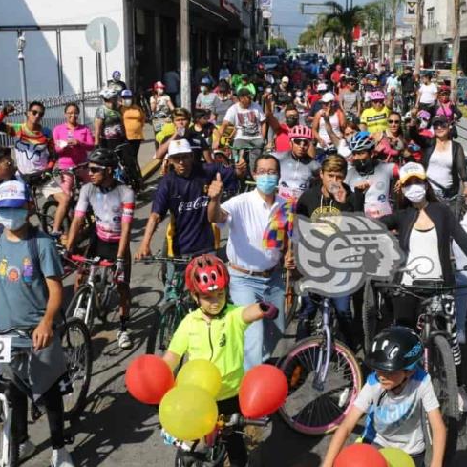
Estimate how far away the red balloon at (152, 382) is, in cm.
364.3
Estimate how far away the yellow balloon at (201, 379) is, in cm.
372.9
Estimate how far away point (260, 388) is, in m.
3.727
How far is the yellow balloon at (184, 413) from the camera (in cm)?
344.6
